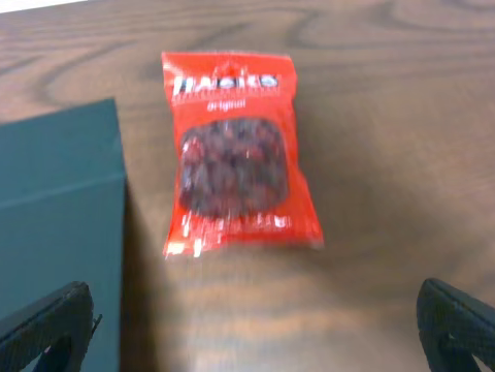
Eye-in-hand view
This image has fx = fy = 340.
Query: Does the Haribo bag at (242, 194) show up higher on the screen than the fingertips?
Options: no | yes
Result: yes
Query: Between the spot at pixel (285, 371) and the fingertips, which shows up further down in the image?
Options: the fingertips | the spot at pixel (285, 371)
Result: the spot at pixel (285, 371)
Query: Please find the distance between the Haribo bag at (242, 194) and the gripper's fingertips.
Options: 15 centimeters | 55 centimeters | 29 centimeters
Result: 15 centimeters
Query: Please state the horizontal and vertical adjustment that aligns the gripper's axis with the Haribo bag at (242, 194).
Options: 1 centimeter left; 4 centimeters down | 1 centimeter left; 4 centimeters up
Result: 1 centimeter left; 4 centimeters down
